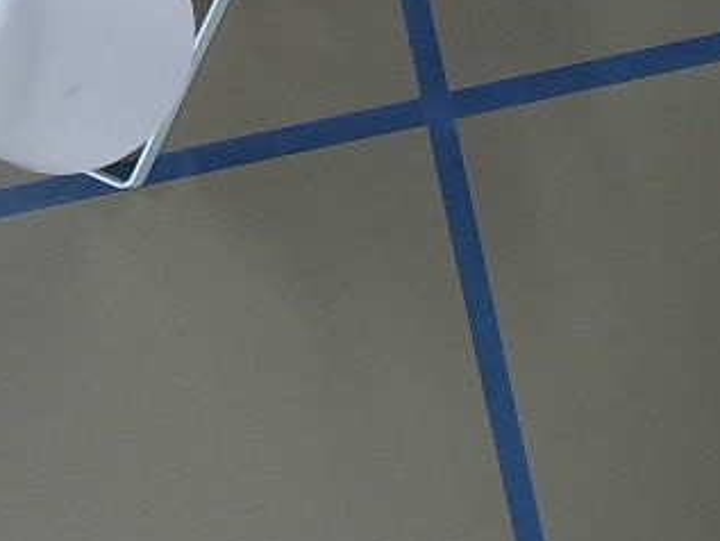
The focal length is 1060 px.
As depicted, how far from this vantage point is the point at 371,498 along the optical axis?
0.396m

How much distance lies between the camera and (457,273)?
1.288 ft

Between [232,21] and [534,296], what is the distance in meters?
0.153

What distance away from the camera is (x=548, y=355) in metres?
0.390

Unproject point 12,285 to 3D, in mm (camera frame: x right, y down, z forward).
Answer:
(-131, 5, 404)

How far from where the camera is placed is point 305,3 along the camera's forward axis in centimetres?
39.4

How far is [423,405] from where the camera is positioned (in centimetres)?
39.4

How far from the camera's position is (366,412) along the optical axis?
396 mm

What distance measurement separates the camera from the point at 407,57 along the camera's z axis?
0.392m

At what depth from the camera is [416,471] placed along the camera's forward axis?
15.55 inches

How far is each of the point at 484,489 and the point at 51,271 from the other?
181 mm

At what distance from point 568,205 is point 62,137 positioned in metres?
0.197

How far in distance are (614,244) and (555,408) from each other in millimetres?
64

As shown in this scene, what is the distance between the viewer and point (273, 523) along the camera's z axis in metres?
0.400

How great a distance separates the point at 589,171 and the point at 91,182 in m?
0.187

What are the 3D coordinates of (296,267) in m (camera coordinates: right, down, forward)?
(-0.024, -0.001, 0.397)

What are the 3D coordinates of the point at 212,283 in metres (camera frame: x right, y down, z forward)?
(-0.055, 0.004, 0.399)

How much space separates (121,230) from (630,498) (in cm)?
21.3
